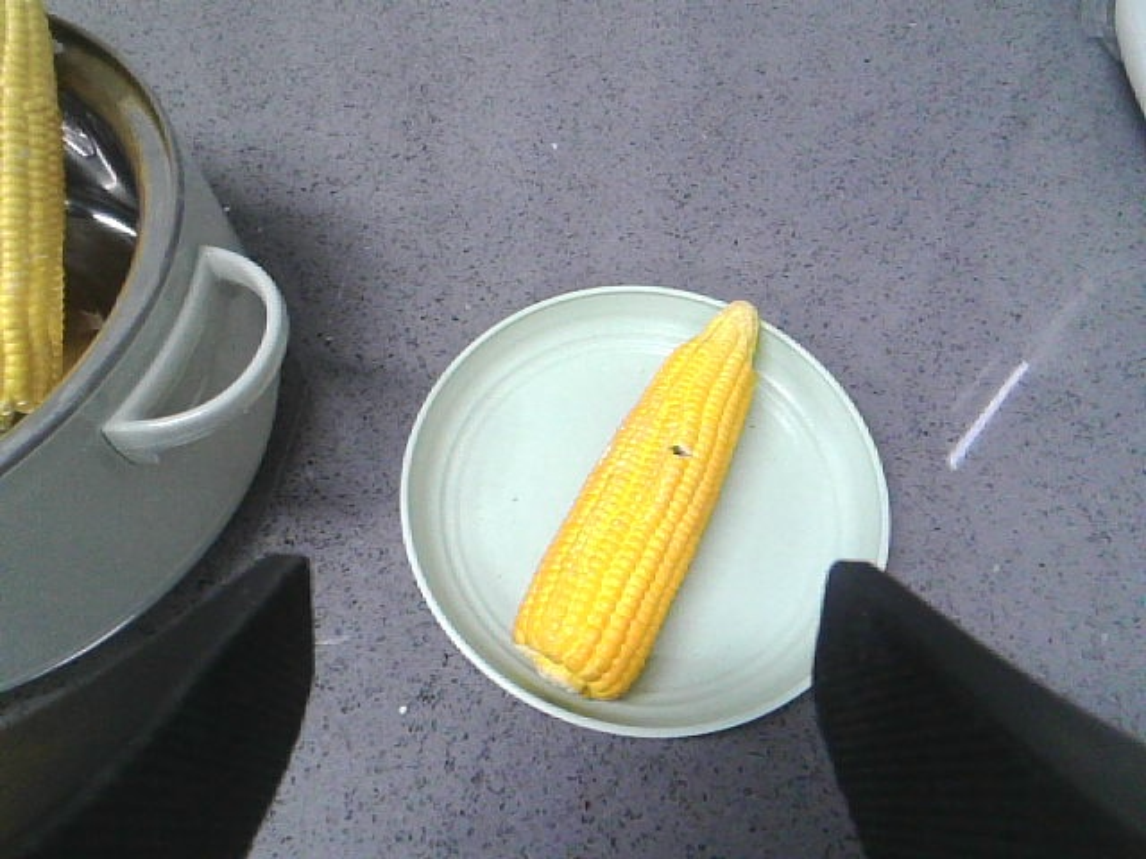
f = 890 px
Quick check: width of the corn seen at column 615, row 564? Roughly 4.7 cm.
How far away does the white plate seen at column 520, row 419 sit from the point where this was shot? Roughly 39.1 cm.
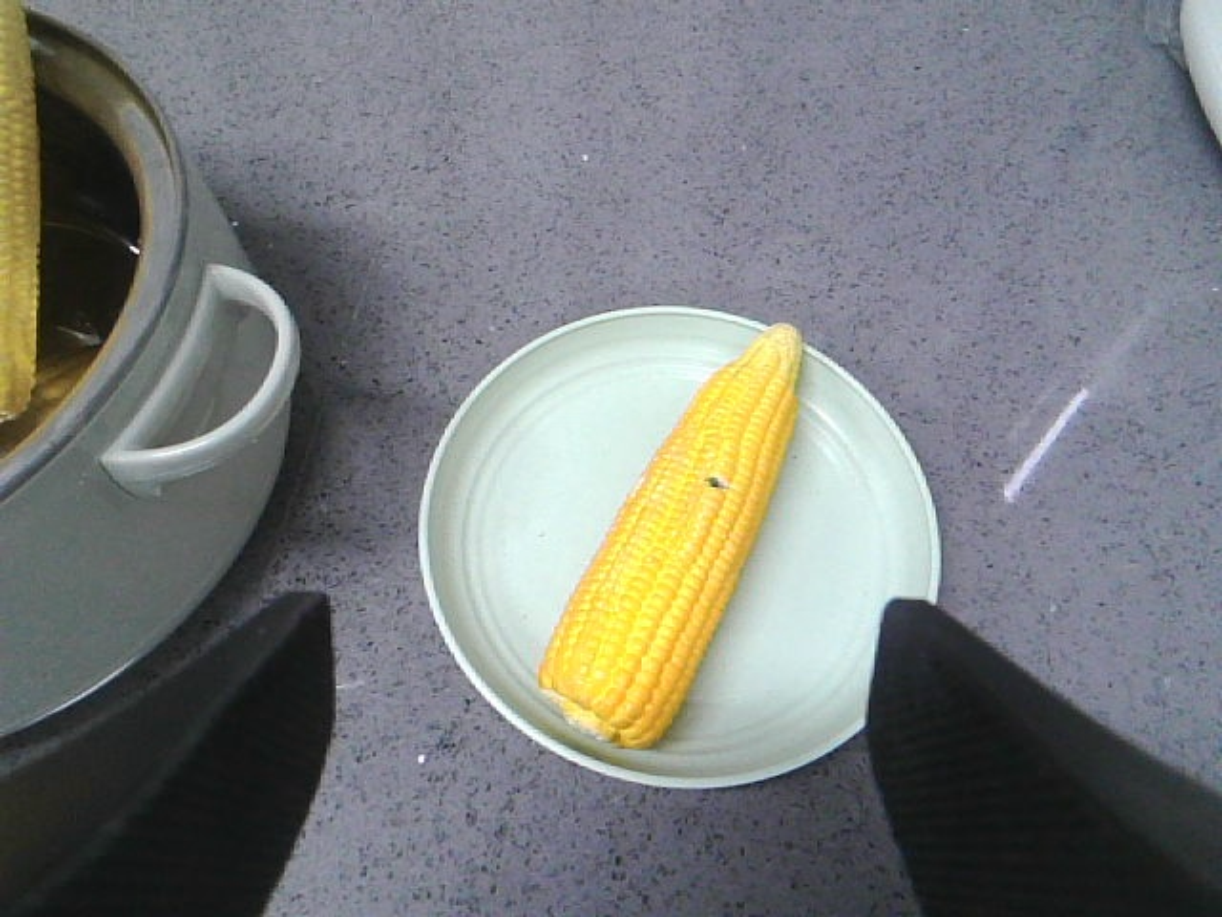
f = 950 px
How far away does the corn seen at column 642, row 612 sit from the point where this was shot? Roughly 31.7 cm.
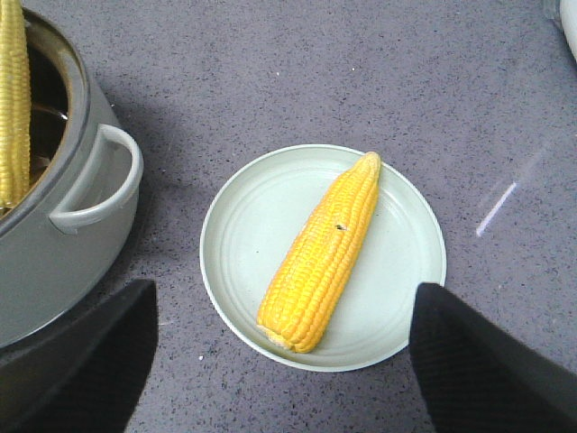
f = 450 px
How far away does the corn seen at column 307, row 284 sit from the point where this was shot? Roughly 31.6 cm.
